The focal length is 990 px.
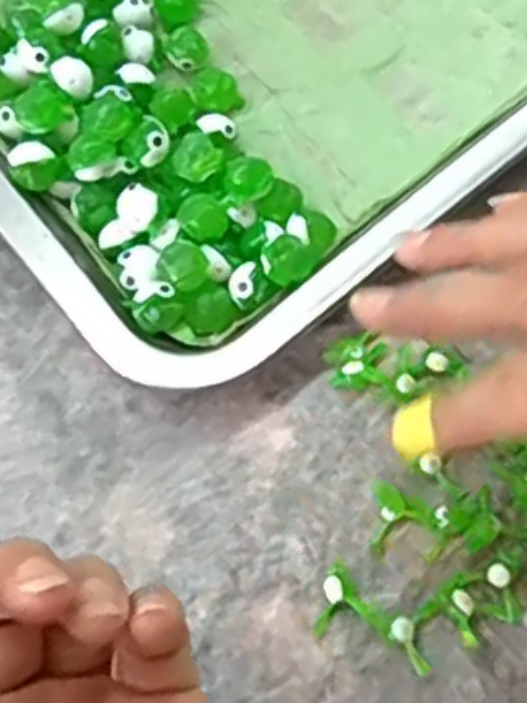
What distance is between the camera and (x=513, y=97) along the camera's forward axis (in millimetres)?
336

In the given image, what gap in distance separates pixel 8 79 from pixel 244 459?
0.157 meters

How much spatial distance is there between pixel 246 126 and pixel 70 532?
0.484 ft

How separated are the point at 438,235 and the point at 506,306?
3.9cm

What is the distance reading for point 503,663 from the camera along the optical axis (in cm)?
28.3

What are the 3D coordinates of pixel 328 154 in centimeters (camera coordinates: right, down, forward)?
(2.3, -6.9, 33.8)

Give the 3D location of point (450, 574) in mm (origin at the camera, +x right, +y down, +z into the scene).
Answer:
(54, 63, 291)

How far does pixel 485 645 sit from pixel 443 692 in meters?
0.017

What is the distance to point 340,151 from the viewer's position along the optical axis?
339 mm

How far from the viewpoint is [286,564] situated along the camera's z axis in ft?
0.973

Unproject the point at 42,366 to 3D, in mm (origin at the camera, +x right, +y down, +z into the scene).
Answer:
(-70, 4, 319)

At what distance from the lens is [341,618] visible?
290mm

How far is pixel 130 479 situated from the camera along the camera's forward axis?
0.310 meters

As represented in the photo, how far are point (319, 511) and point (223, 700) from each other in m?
0.058

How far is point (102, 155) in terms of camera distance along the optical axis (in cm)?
31.7

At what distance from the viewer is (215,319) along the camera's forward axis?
0.311m

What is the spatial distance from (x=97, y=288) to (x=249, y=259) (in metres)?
0.048

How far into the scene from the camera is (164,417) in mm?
312
